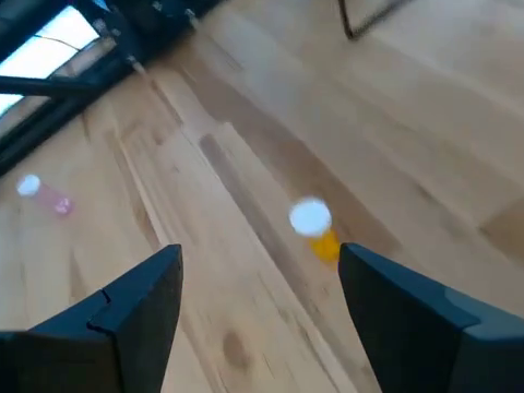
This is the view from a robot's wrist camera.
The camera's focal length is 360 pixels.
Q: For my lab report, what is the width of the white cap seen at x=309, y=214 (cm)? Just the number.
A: 2.7
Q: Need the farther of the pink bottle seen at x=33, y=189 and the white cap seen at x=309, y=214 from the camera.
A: pink bottle
